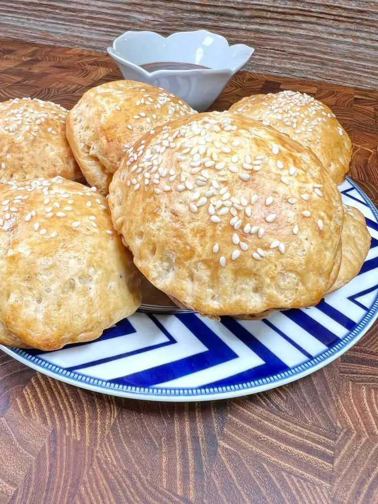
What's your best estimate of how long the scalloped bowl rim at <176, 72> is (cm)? 10.0 cm
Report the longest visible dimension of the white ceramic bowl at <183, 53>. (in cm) 10.3 cm
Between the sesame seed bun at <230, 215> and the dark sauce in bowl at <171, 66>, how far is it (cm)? 21.4 cm
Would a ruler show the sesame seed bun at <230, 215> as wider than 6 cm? yes
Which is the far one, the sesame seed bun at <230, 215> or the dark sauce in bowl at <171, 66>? the dark sauce in bowl
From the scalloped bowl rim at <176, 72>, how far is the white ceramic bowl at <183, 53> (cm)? 8.7 cm
